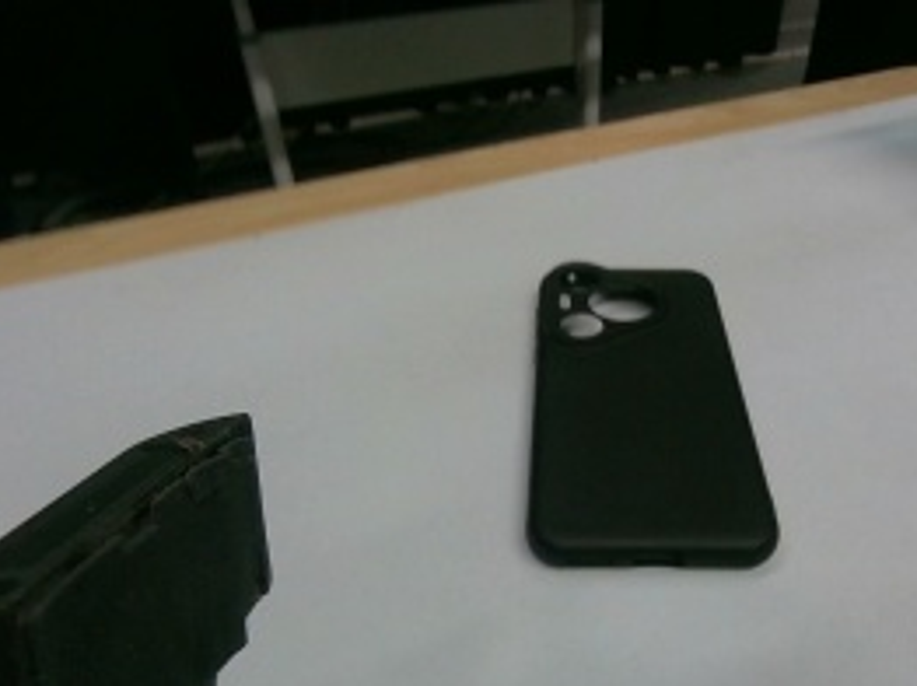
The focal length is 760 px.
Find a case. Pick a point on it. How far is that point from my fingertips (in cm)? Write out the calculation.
Where the fingertips would meet: pixel (631, 471), depth ≈ 11.4 cm
Case: pixel (649, 421), depth ≈ 27.0 cm
Forward = object depth - fingertip depth = 27.0 - 11.4 = 15.6 cm
Right of the fingertips ≈ 1.9 cm
Down from the fingertips ≈ -0.7 cm
Distance = √(forward² + right² + down²) = √(15.6² + 1.9² + (-0.7)²) = 15.7 cm
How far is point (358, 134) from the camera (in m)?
2.09
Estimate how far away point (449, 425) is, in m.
0.28
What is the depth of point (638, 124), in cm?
56.4
